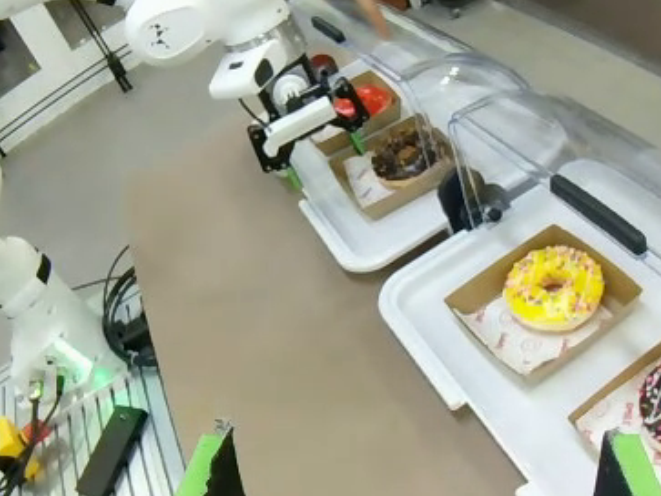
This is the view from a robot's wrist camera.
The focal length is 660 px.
<question>Looking at the yellow donut at pixel (554, 287), how wide is it (inches)?</question>
<answer>Approx. 3.7 inches</answer>
